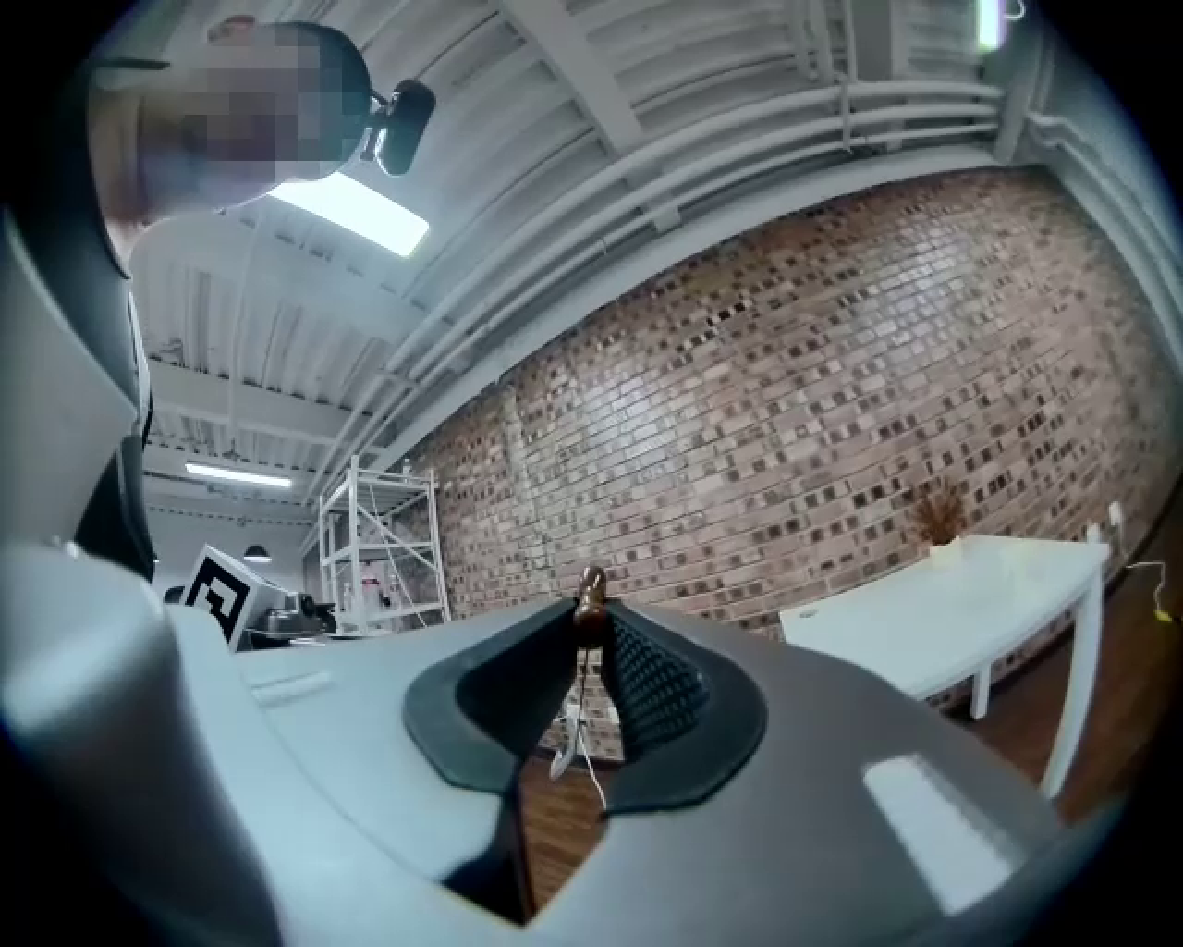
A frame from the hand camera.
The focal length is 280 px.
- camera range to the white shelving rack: 1279 mm
